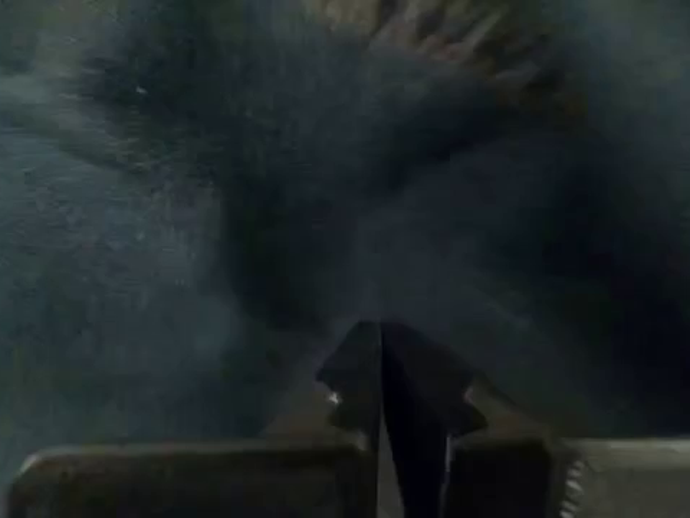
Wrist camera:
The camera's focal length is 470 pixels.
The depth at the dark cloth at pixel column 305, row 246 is 0.138 m.
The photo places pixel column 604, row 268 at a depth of 0.129 m.
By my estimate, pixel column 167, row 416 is 0.125 m from the camera.
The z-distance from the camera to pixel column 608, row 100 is 0.132 m.
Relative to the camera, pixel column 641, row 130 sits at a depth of 0.130 m.
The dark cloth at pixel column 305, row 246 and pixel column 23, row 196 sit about 0.086 m from each other.
